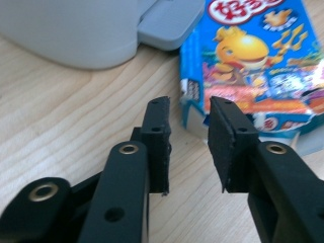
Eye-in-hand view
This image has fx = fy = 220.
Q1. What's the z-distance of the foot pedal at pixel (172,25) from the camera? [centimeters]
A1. From the lens, the foot pedal at pixel (172,25) is about 17.6 centimeters away.

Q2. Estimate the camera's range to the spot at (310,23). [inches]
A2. The spot at (310,23) sits 6.7 inches from the camera.

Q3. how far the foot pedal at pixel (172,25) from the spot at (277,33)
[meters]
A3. Straight-line distance, the foot pedal at pixel (172,25) to the spot at (277,33): 0.089 meters.

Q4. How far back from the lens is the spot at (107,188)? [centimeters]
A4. The range from the camera to the spot at (107,188) is 6.1 centimeters.

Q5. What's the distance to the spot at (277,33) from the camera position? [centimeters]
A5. In this image, the depth of the spot at (277,33) is roughly 17.9 centimeters.

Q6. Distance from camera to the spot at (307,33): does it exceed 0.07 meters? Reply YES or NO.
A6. YES

